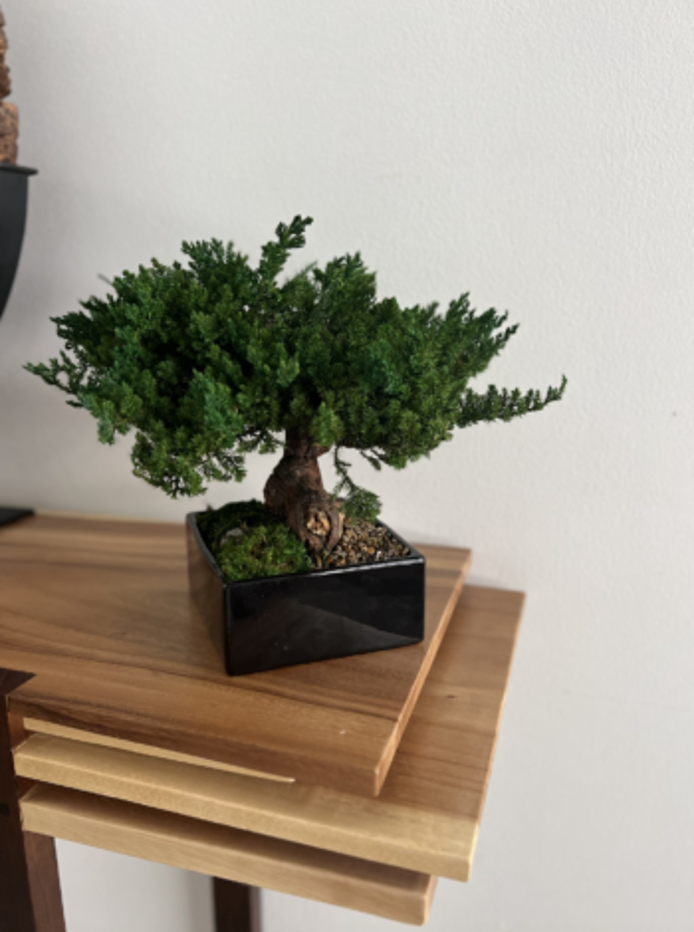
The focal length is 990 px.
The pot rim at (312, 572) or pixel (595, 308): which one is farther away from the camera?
Pixel (595, 308).
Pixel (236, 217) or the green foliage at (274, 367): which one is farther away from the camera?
Pixel (236, 217).
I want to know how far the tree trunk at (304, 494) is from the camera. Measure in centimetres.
72 cm.
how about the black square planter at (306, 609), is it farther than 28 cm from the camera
Yep.
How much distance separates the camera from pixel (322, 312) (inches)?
27 in.
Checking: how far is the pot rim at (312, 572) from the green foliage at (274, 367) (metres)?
0.14 m.
